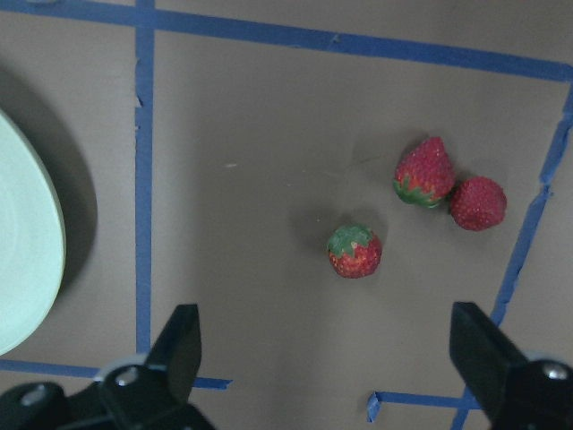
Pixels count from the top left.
Looking down the gripper's axis, how far ahead of the tips is the pale mint plate at [32, 233], in meters? No need to be exact. Answer in a sentence. -> Along the gripper's pointing direction, the pale mint plate at [32, 233] lies ahead of the fingertips by 0.08 m.
Where's the pale mint plate at [32, 233] relative to the claw, left or right? Answer in a sentence. -> Measured against the claw, the pale mint plate at [32, 233] lies left.
